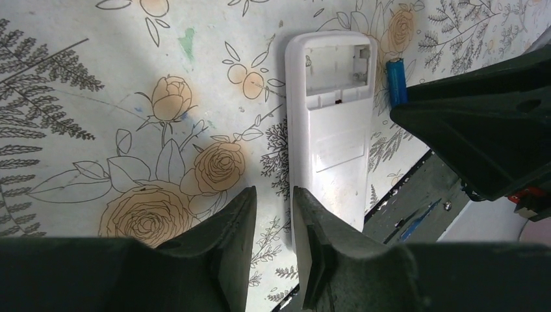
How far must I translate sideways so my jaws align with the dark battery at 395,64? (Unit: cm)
7.9 cm right
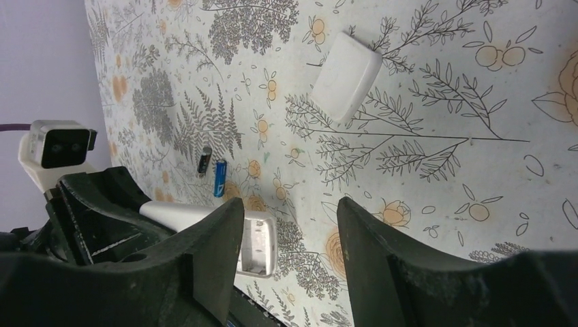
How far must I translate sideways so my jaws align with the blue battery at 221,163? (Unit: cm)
7.2 cm left
